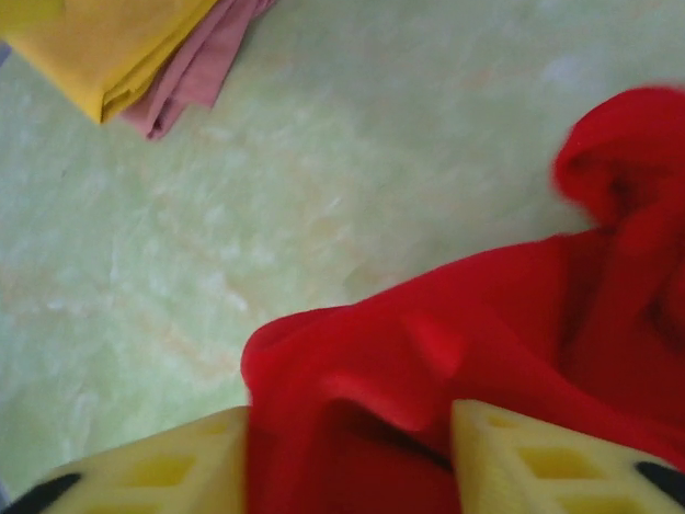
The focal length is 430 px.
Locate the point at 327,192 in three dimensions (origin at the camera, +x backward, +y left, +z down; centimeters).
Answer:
(-25.2, 0.9, -3.8)

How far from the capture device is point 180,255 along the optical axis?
0.913ft

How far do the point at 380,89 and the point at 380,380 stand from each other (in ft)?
0.70

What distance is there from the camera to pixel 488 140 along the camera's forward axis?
0.740 feet

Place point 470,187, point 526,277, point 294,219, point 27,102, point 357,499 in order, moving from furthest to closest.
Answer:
1. point 27,102
2. point 294,219
3. point 470,187
4. point 526,277
5. point 357,499

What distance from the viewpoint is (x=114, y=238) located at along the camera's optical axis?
0.30 metres

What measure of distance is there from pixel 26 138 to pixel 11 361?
0.20 m

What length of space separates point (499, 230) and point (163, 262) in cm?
20.8

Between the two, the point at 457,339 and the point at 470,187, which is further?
the point at 470,187

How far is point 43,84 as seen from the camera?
0.39 metres

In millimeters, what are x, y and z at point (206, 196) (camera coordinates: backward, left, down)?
(-284, 90, -40)

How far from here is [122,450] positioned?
0.07 meters

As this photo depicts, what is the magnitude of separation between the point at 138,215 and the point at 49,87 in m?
0.19

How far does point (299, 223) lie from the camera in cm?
25.3

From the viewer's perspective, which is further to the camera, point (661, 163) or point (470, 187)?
point (470, 187)

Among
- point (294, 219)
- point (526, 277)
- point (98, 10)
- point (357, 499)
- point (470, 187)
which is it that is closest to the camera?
point (357, 499)

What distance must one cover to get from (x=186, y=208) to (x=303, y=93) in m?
0.11

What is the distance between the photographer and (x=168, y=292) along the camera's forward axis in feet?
0.90

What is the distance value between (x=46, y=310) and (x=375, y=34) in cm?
29.9

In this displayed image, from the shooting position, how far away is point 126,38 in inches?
11.31

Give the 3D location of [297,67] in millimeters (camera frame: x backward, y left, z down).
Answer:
(-288, 30, -128)

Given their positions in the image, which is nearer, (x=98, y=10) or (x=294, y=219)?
(x=294, y=219)

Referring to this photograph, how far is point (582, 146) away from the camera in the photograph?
0.16 m
